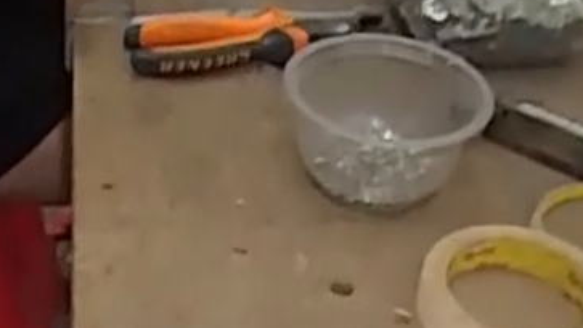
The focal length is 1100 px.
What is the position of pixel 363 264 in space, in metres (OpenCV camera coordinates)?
(0.038, 0.053, 0.584)

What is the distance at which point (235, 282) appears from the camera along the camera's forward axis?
0.571 meters

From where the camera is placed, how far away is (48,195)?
3.401 feet

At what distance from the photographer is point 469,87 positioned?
67.1 centimetres

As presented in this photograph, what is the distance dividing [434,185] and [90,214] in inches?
8.07

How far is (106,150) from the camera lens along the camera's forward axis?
641 millimetres

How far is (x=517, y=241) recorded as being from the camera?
0.589m

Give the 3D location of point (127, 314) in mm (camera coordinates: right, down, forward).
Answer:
(-81, 74, 540)

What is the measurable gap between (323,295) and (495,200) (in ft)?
0.412

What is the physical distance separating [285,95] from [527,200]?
16.5cm

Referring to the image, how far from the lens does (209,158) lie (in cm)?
65.1

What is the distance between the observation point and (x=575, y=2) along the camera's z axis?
74.8cm

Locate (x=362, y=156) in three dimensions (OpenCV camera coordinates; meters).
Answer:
(0.041, -0.004, 0.637)

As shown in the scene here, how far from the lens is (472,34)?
75.2 centimetres

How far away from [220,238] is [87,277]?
7.6 centimetres

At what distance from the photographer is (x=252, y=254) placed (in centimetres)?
58.8

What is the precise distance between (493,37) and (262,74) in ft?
0.524
